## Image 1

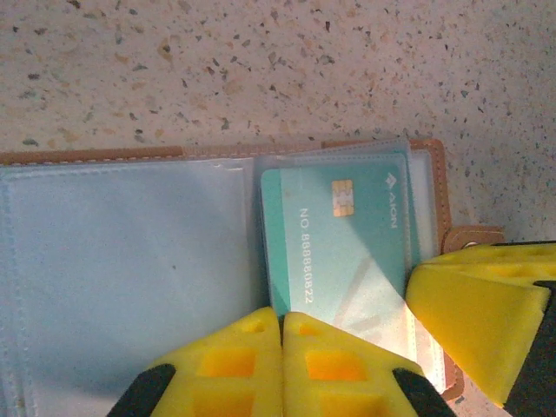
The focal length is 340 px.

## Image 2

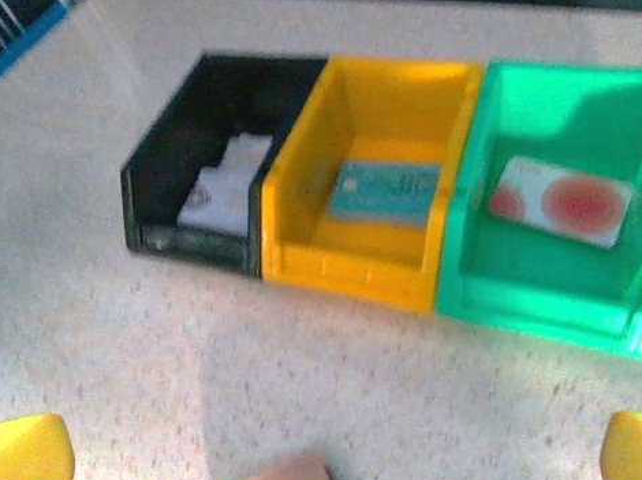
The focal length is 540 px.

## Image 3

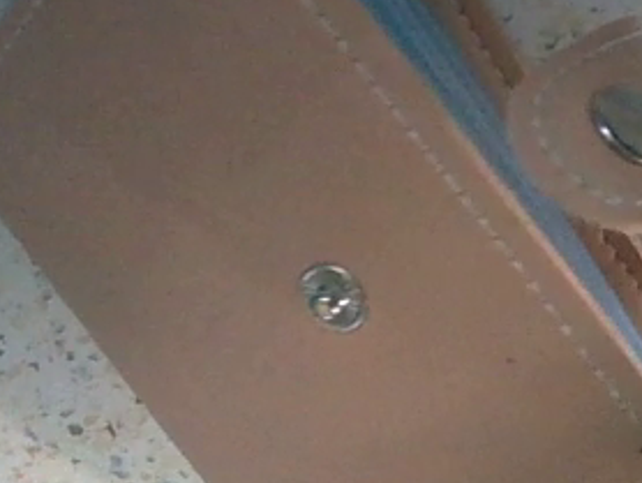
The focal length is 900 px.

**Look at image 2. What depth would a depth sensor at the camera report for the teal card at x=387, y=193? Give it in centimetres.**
About 41.5 centimetres

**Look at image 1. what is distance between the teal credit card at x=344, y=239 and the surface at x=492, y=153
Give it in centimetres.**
About 9.9 centimetres

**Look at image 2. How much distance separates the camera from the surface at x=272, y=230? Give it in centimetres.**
About 36.0 centimetres

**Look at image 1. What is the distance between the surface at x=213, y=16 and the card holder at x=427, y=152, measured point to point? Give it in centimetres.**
About 9.2 centimetres

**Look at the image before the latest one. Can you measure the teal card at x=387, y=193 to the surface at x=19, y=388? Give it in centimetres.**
About 31.5 centimetres

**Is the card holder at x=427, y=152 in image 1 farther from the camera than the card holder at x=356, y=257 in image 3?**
Yes

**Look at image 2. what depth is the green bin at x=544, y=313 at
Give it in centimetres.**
About 30.4 centimetres

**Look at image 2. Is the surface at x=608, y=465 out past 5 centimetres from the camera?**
Yes

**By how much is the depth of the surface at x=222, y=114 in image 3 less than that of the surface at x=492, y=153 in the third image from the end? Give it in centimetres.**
4.7 centimetres

